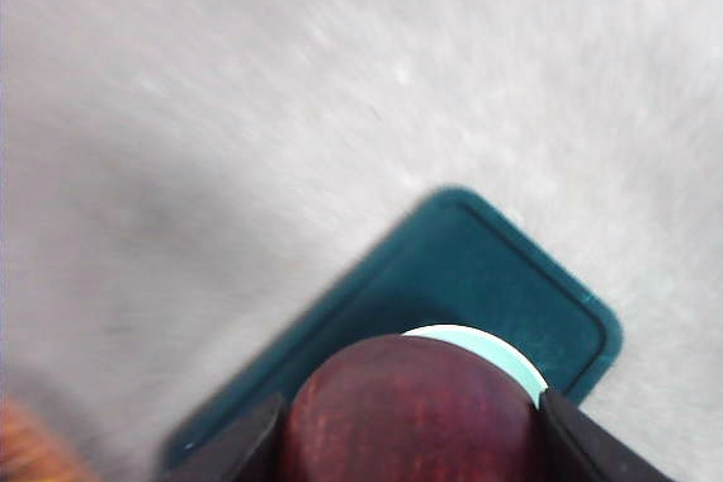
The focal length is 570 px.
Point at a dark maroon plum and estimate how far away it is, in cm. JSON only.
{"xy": [419, 462], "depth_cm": 8.8}
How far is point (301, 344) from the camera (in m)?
0.356
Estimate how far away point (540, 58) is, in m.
0.453
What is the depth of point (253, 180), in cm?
38.9
